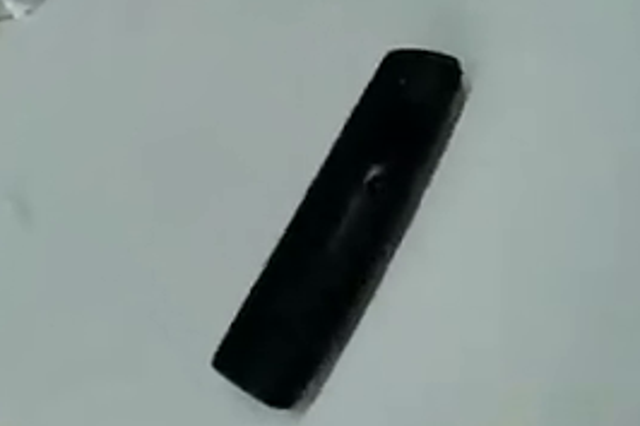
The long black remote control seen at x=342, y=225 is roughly 4.1 cm across.
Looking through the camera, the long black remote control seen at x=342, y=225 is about 18.6 cm away.
